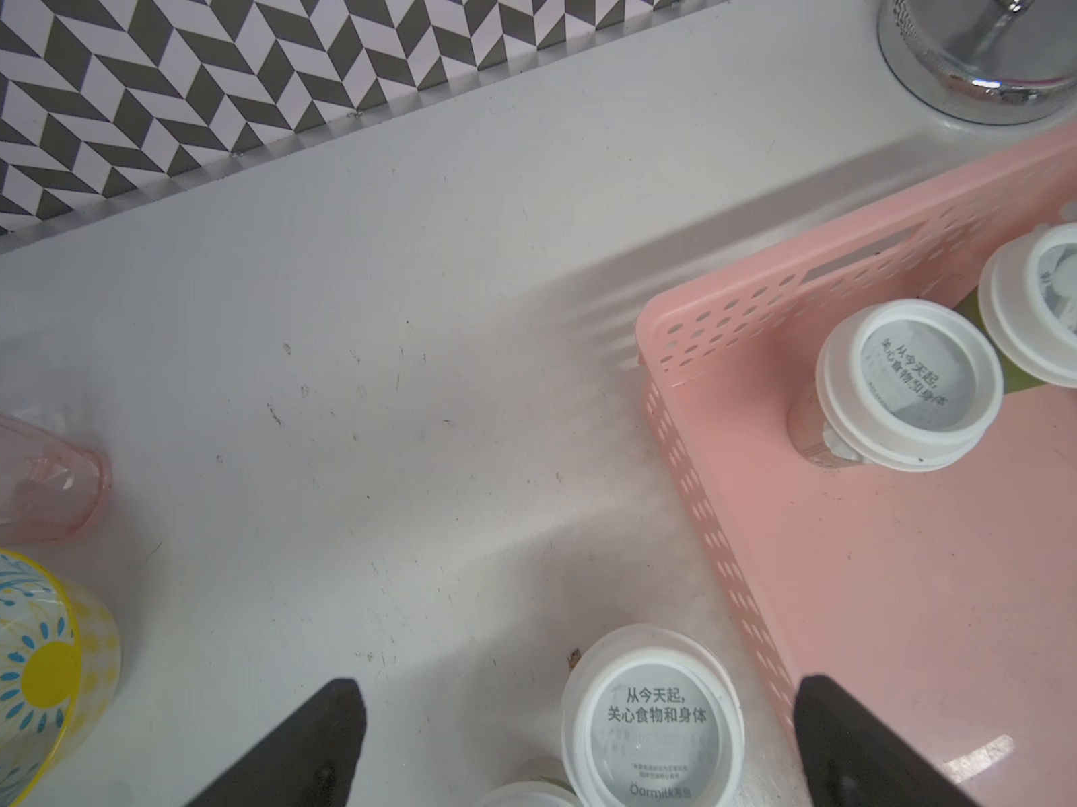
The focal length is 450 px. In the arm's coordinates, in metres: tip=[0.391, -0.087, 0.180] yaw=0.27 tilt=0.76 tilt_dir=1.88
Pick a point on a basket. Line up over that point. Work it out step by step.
Basket: pixel (964, 586)
Spot straight below the gripper: (558, 609)
Offset right in the picture ≈ 0.221 m
Offset up in the picture ≈ 0.010 m
Picture right, in the arm's axes = (cos(yaw), sin(yaw)) = (cos(0.27), sin(0.27)) = (0.964, 0.267)
Picture up, in the arm's axes = (-sin(yaw), cos(yaw)) = (-0.267, 0.964)
Move = offset right · picture right + offset up · picture up = 0.221 · (0.964, 0.267) + 0.010 · (-0.267, 0.964) = (0.210, 0.069) m
New position = tip + move = (0.391, -0.087) + (0.210, 0.069) = (0.601, -0.018) m
Length of the move = √(0.210² + 0.069²) = 0.221 m
Already lined up (within 0.02 m)? 0.221 ≥ 0.02, so no
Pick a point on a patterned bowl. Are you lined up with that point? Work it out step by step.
Patterned bowl: pixel (21, 654)
Spot straight below the gripper: (558, 609)
Offset right in the picture ≈ -0.288 m
Offset up in the picture ≈ -0.017 m
Picture right, in the arm's axes = (cos(yaw), sin(yaw)) = (cos(0.27), sin(0.27)) = (0.964, 0.267)
Picture up, in the arm's axes = (-sin(yaw), cos(yaw)) = (-0.267, 0.964)
Move = offset right · picture right + offset up · picture up = -0.288 · (0.964, 0.267) + (-0.017) · (-0.267, 0.964) = (-0.273, -0.093) m
New position = tip + move = (0.391, -0.087) + (-0.273, -0.093) = (0.118, -0.180) m
Length of the move = √((-0.273)² + (-0.093)²) = 0.288 m
Lined up (within 0.02 m)? 0.288 ≥ 0.02, so no
